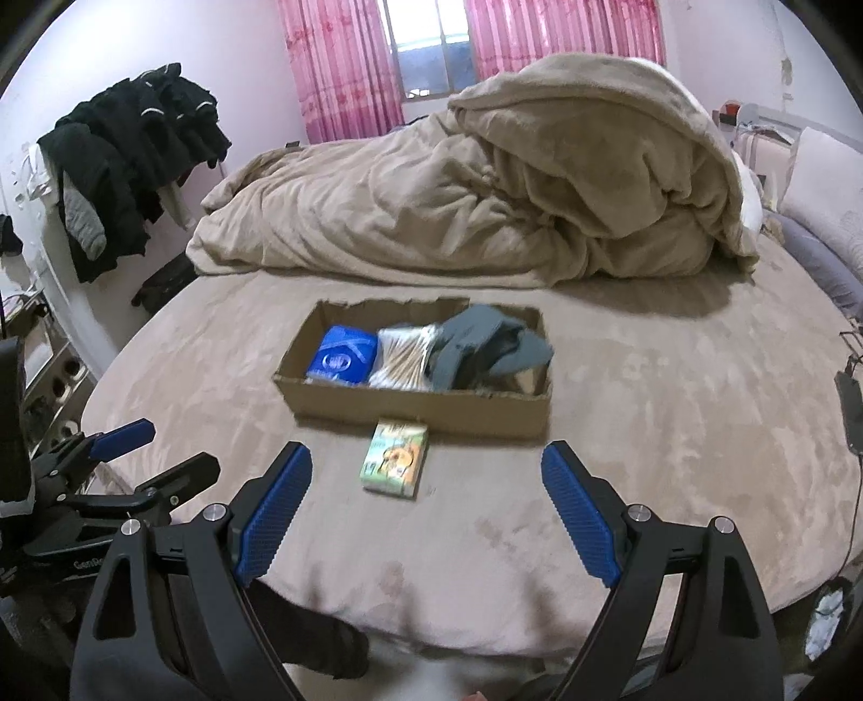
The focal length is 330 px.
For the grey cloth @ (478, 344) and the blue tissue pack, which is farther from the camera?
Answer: the blue tissue pack
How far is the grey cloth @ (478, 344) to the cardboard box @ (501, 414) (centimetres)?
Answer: 6.2 cm
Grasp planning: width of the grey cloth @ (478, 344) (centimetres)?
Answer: 8.7 cm
